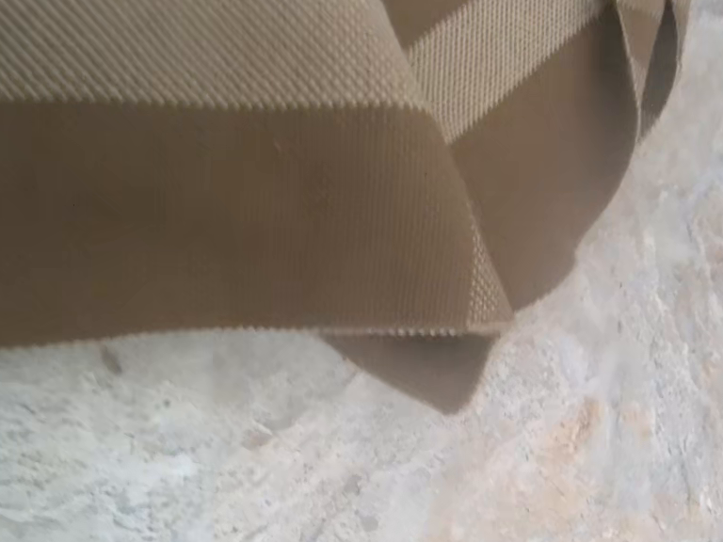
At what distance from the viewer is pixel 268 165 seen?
0.552 feet

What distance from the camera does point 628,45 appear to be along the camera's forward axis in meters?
0.226

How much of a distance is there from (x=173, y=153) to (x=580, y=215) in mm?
140

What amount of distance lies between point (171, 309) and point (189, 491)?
4.6cm

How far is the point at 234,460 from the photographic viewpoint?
0.178 m

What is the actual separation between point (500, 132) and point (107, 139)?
122mm

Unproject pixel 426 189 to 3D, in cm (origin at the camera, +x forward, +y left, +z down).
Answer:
(17.2, -1.9, -2.1)

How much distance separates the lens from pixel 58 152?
6.32 inches

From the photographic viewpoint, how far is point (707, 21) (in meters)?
0.274

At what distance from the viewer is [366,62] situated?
0.557ft

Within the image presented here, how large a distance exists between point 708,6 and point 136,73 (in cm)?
25.0

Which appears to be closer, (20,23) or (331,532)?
(20,23)

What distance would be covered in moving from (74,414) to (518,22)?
0.594ft

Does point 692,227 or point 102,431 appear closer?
point 102,431

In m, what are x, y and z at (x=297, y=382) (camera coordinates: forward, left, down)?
(0.187, 0.017, 0.031)

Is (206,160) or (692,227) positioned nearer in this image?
(206,160)

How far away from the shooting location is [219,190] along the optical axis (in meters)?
0.167

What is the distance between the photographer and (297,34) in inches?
6.62

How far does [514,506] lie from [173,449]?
4.56 inches

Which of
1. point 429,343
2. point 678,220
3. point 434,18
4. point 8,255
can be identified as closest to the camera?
point 8,255

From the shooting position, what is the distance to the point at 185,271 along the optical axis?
166mm

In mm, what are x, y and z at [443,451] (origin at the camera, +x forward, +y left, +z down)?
(205, -28, 56)

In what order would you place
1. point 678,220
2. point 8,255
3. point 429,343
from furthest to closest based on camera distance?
point 678,220 → point 429,343 → point 8,255
